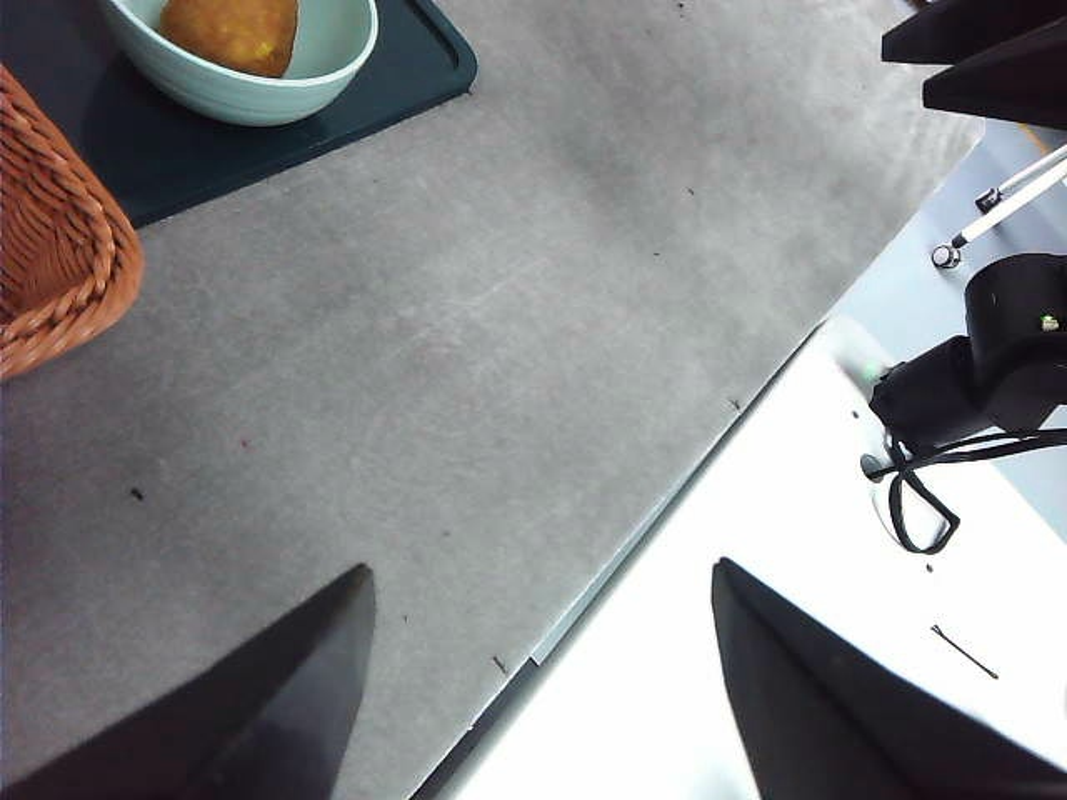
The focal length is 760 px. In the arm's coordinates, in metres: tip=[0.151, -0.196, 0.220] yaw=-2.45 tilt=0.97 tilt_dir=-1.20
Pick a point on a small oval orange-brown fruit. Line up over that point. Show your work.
Small oval orange-brown fruit: at (242, 34)
Spot straight below the gripper: (319, 740)
Offset right in the image ≈ -0.086 m
Offset up in the image ≈ 0.275 m
Image right, in the arm's axes = (cos(yaw), sin(yaw)) = (cos(-2.45), sin(-2.45)) = (-0.770, -0.638)
Image up, in the arm's axes = (-sin(yaw), cos(yaw)) = (0.638, -0.770)
Move = offset right × image right + offset up × image up = -0.086 × (-0.770, -0.638) + 0.275 × (0.638, -0.770) = (0.242, -0.157) m
Target = tip + move = (0.151, -0.196) + (0.242, -0.157) = (0.393, -0.353) m
Distance to move = √(0.242² + (-0.157)²) = 0.288 m
Already lined up (within 0.02 m)? 0.288 ≥ 0.02, so no
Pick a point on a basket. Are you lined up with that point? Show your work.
Basket: at (72, 259)
Spot straight below the gripper: (319, 740)
Offset right in the image ≈ -0.115 m
Offset up in the image ≈ 0.138 m
Image right, in the arm's axes = (cos(yaw), sin(yaw)) = (cos(-2.45), sin(-2.45)) = (-0.770, -0.638)
Image up, in the arm's axes = (-sin(yaw), cos(yaw)) = (0.638, -0.770)
Move = offset right × image right + offset up × image up = -0.115 × (-0.770, -0.638) + 0.138 × (0.638, -0.770) = (0.177, -0.033) m
Target = tip + move = (0.151, -0.196) + (0.177, -0.033) = (0.328, -0.229) m
Distance to move = √(0.177² + (-0.033)²) = 0.180 m
Lined up (within 0.02 m)? 0.180 ≥ 0.02, so no
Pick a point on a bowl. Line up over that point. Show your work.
Bowl: at (335, 29)
Spot straight below the gripper: (319, 740)
Offset right in the image ≈ -0.049 m (measured in the arm's xy plane; from this camera angle, the point appears right of the landing spot)
Offset up in the image ≈ 0.316 m
Image right, in the arm's axes = (cos(yaw), sin(yaw)) = (cos(-2.45), sin(-2.45)) = (-0.770, -0.638)
Image up, in the arm's axes = (-sin(yaw), cos(yaw)) = (0.638, -0.770)
Move = offset right × image right + offset up × image up = -0.049 × (-0.770, -0.638) + 0.316 × (0.638, -0.770) = (0.239, -0.212) m
Target = tip + move = (0.151, -0.196) + (0.239, -0.212) = (0.390, -0.408) m
Distance to move = √(0.239² + (-0.212)²) = 0.319 m
Already lined up (within 0.02 m)? 0.319 ≥ 0.02, so no
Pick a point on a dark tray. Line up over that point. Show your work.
Dark tray: at (164, 159)
Spot straight below the gripper: (319, 740)
Offset right in the image ≈ -0.107 m
Offset up in the image ≈ 0.234 m
Image right, in the arm's axes = (cos(yaw), sin(yaw)) = (cos(-2.45), sin(-2.45)) = (-0.770, -0.638)
Image up, in the arm's axes = (-sin(yaw), cos(yaw)) = (0.638, -0.770)
Move = offset right × image right + offset up × image up = -0.107 × (-0.770, -0.638) + 0.234 × (0.638, -0.770) = (0.232, -0.112) m
Target = tip + move = (0.151, -0.196) + (0.232, -0.112) = (0.383, -0.308) m
Distance to move = √(0.232² + (-0.112)²) = 0.258 m
Already lined up (within 0.02 m)? 0.258 ≥ 0.02, so no
